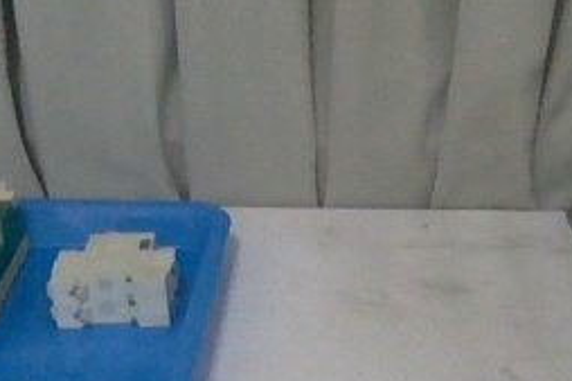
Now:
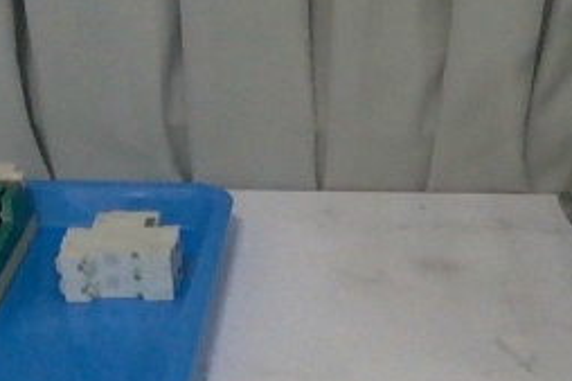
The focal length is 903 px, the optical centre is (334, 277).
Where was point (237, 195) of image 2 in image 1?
[236, 213]
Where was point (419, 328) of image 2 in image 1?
[424, 355]
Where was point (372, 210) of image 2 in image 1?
[375, 229]
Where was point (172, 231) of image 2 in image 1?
[167, 253]
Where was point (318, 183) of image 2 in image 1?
[319, 201]
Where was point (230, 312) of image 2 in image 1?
[228, 338]
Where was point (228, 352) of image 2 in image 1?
out of view
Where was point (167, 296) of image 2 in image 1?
[162, 322]
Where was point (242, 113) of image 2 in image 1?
[240, 129]
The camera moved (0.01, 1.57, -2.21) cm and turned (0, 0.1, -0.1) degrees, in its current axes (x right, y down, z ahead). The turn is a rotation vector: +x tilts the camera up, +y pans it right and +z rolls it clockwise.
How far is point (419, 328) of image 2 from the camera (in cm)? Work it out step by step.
Match in image 1: (424, 355)
Lens distortion: small
Without the rotation = (424, 355) rotated by (0, -0.1, 0.1) degrees = (422, 355)
Disparity in y = 355 - 328 = 27 px
Pixels from centre = 355 - 277 = 78 px
Depth = (focal length · move down - pixels from centre · move ahead) / disparity = (903 · 1.57 - 78 · (-2.21)) / 27 = (1417.71 - (-172.38)) / 27 = 1590.09 / 27 = 58.9 cm
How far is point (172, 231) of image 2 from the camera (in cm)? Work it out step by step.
Match in image 1: (167, 253)
Lens distortion: small
Without the rotation = (167, 253) rotated by (0, -0.1, 0.1) degrees = (165, 253)
Disparity in y = 253 - 231 = 22 px
Pixels from centre = 253 - 277 = -24 px
Depth = (focal length · move down - pixels from centre · move ahead) / disparity = (903 · 1.57 - (-24) · (-2.21)) / 22 = (1417.71 - 53.04) / 22 = 1364.67 / 22 = 62.0 cm
